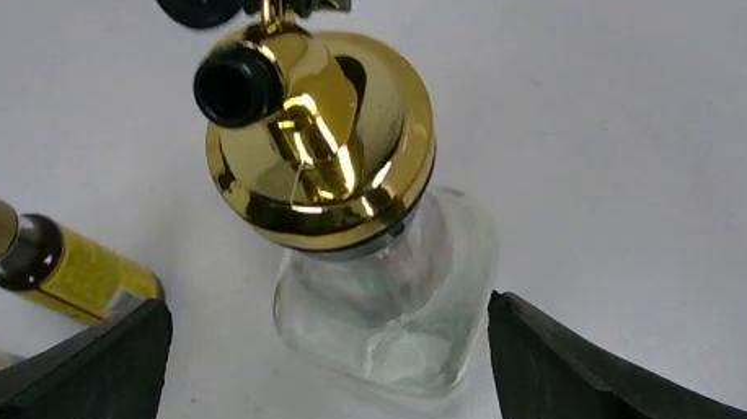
[INFO] the yellow-capped sauce bottle @ [38, 258] from gripper fingertips (cm): 18.0
